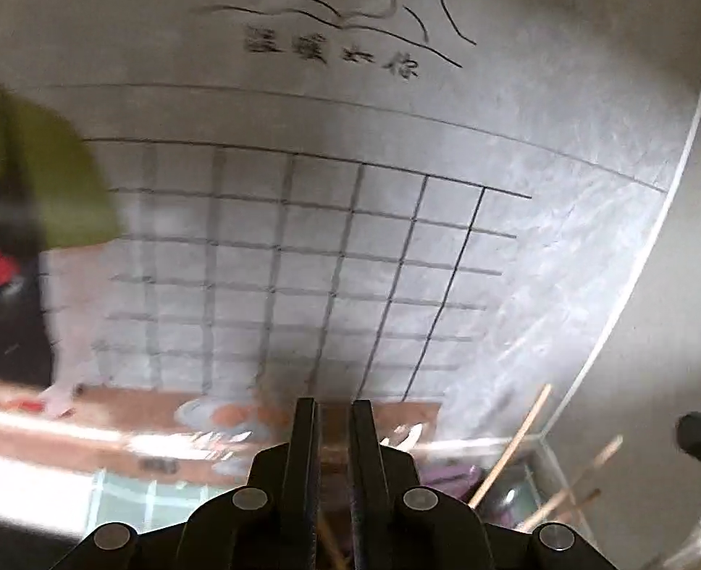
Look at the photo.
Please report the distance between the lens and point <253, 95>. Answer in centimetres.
22.0cm
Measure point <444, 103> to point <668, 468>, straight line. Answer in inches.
13.0in
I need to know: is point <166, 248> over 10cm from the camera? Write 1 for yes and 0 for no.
1
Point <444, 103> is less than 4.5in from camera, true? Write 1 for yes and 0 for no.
0
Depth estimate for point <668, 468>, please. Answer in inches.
10.8in
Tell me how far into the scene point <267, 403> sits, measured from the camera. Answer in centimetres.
34.4cm
